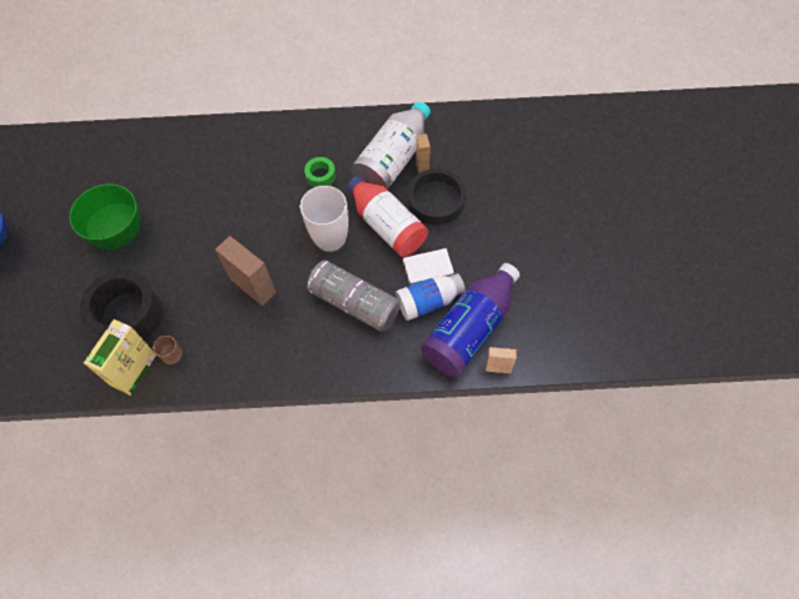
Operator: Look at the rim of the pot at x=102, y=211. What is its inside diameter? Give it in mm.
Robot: 99
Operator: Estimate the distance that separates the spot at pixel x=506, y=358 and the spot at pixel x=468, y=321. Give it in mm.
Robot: 72
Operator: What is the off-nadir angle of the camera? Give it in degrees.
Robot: 26
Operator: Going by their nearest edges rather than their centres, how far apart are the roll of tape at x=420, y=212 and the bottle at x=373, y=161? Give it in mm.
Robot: 23
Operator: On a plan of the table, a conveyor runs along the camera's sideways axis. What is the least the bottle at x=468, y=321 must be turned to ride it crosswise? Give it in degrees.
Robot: 40
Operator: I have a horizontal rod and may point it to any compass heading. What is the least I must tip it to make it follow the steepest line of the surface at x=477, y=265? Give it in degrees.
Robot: 0
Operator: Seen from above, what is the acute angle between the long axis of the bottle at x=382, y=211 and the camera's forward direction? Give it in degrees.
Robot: 38
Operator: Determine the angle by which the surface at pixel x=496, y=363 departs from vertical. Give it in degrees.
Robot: 0
